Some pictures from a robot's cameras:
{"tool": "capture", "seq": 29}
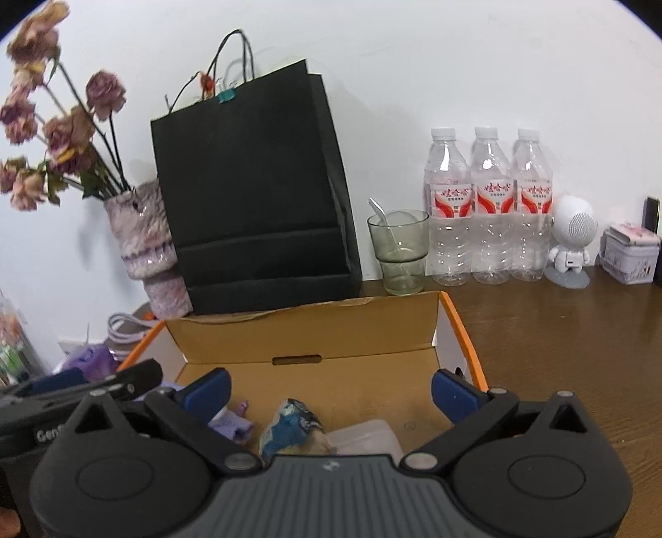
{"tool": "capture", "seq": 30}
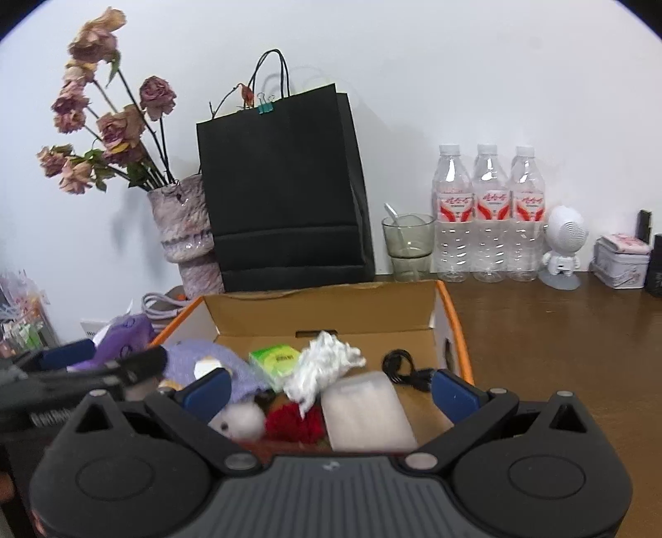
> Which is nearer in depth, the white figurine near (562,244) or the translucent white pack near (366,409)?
translucent white pack
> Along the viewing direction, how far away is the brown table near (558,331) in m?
0.332
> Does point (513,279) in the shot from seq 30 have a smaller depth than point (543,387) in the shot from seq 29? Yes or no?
no
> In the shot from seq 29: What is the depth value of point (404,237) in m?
0.391
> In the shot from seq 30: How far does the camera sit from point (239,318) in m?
0.434
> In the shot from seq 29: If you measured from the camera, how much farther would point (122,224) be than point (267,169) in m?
0.057
